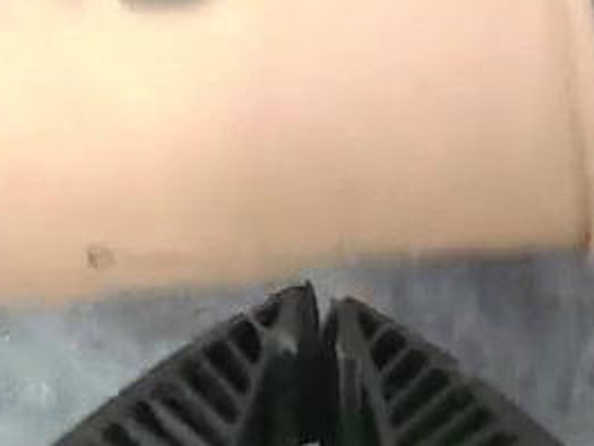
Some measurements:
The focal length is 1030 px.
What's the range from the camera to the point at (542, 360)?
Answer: 168 mm.
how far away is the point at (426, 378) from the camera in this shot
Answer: 113 mm.
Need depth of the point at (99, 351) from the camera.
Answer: 176 mm.
